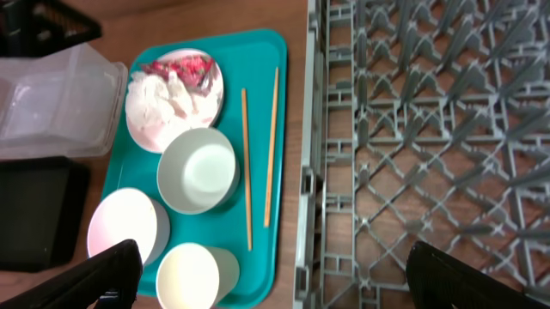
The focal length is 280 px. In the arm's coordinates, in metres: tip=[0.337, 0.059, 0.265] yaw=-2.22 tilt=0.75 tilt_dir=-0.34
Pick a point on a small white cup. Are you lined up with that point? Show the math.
Small white cup: pixel (131, 215)
Where the gripper would land if lowered straight down: (332, 239)
Offset right in the image: about -0.298 m
Offset up in the image: about 0.030 m
Image right, in the arm's axes = (cos(yaw), sin(yaw)) = (cos(-2.22), sin(-2.22)) = (-0.605, -0.797)
Image up, in the arm's axes = (-sin(yaw), cos(yaw)) = (0.797, -0.605)
Move = offset right * image right + offset up * image up = -0.298 * (-0.605, -0.797) + 0.030 * (0.797, -0.605) = (0.204, 0.219) m
Target = tip + move = (0.337, 0.059) + (0.204, 0.219) = (0.541, 0.278) m
Length of the move = sqrt(0.204^2 + 0.219^2) = 0.299 m
Lined up (within 0.02 m)? 0.299 >= 0.02, so no
